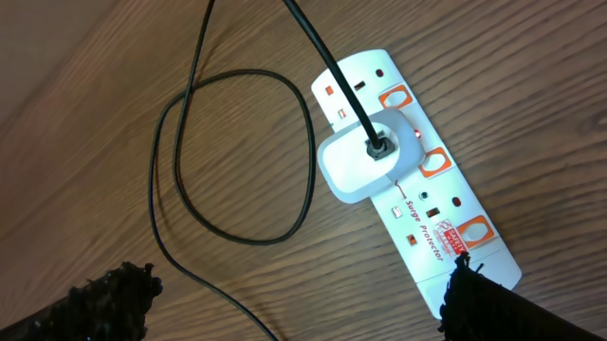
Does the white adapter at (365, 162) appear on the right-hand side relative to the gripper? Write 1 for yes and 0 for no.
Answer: 1
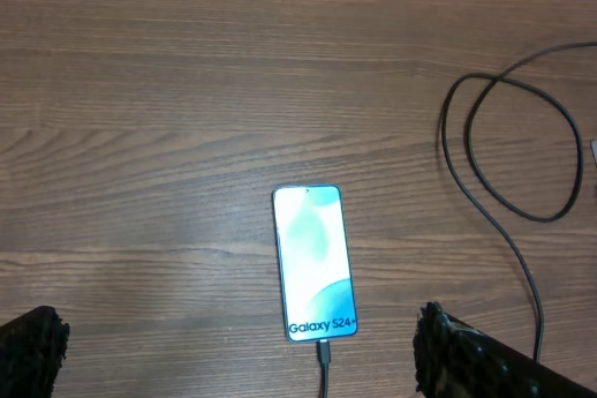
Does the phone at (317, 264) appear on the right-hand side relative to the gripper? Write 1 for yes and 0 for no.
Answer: 1
